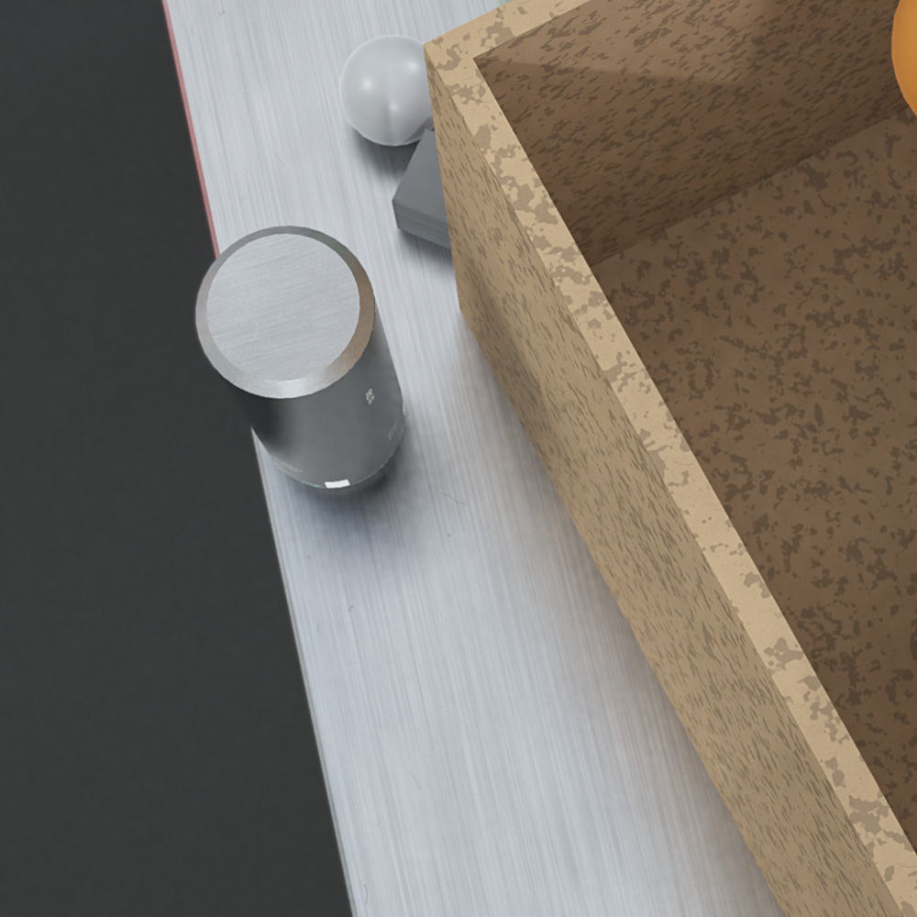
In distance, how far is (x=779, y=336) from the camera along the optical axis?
669 mm

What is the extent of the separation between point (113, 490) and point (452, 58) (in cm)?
100.8

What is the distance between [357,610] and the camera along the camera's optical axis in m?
0.656

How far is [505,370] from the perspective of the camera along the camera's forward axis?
63.5cm

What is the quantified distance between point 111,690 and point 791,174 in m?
0.856

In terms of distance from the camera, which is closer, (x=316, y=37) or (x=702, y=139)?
(x=702, y=139)

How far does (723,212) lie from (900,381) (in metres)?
0.089

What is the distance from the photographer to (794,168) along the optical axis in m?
0.683

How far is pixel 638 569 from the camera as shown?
1.825ft

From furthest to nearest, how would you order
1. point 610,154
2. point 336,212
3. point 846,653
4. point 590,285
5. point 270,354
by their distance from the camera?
point 336,212
point 846,653
point 610,154
point 270,354
point 590,285

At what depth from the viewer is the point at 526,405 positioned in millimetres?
626

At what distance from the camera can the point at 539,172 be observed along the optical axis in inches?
22.12

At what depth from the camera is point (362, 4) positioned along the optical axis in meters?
0.708

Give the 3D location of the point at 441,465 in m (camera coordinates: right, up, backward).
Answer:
(-0.006, -0.002, -0.667)

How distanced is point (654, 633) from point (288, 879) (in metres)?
0.826

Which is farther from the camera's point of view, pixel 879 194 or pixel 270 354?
pixel 879 194

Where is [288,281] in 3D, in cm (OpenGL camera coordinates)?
(-5.0, 5.2, -54.3)

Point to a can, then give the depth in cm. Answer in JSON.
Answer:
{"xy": [303, 353], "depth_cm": 53.8}
